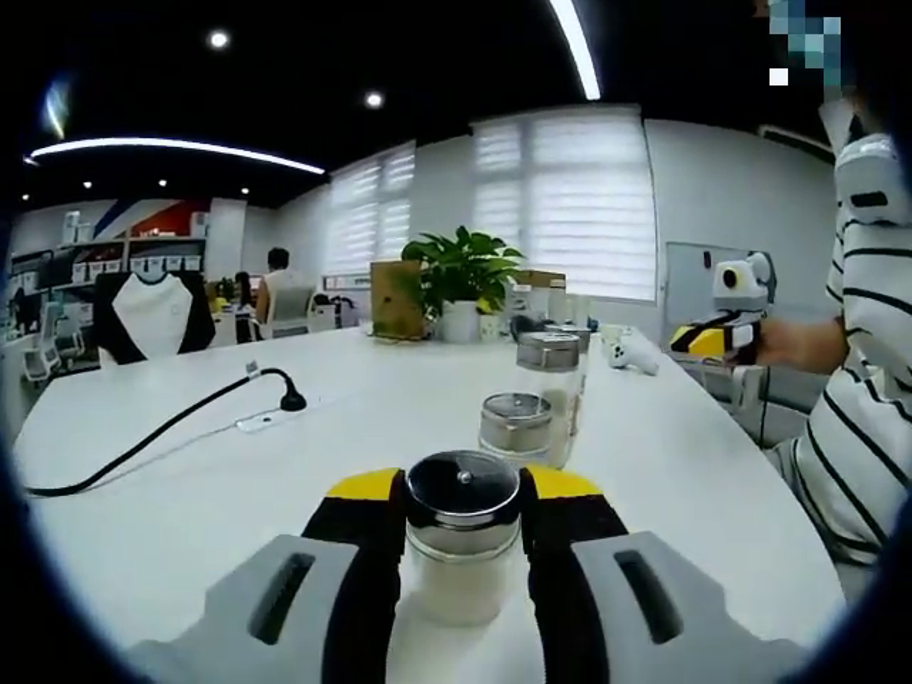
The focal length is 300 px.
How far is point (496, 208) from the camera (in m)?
2.533
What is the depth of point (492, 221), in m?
2.568
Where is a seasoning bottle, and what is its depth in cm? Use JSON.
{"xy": [460, 492], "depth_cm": 9.0}
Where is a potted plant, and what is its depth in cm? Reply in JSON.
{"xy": [466, 270], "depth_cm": 88.0}
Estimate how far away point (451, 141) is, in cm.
264.7
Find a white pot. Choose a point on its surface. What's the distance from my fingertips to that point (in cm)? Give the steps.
Where the fingertips would meet: at (460, 453), depth: about 12.4 cm
White pot: at (460, 317), depth: about 89.5 cm
Ahead = object depth - fingertip depth = 89.5 - 12.4 = 77.1 cm
Right of the fingertips: about -1.2 cm
Down from the fingertips: about -11.4 cm
Distance = sqrt(ahead^2 + right^2 + down^2) = sqrt(77.1^2 + (-1.2)^2 + (-11.4)^2) = 77.9 cm
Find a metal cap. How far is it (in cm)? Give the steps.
Pixel: (552, 352)
Edges: (517, 351), (579, 351)
Span in pixels = 579 - 517 = 62 px
Real span: about 5.0 cm
Distance from the camera = focal length * real span / span in pixels = 300 * 5.0 / 62 = 24.2 cm
